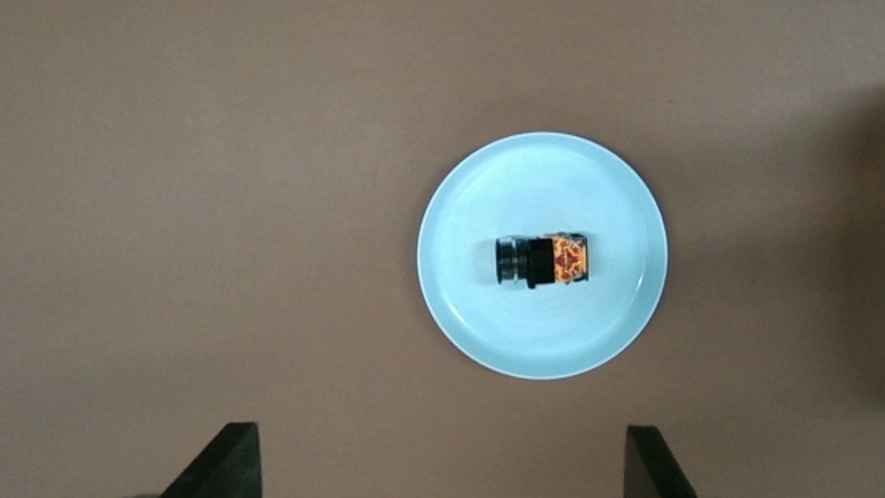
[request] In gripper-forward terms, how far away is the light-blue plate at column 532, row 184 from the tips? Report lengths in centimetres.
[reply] 31.1 centimetres
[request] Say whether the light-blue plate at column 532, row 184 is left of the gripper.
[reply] Nope
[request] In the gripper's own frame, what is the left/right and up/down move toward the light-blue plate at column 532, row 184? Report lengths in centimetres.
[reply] 4.7 centimetres right, then 6.5 centimetres up
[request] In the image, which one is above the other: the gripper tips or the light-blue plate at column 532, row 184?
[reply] The light-blue plate at column 532, row 184
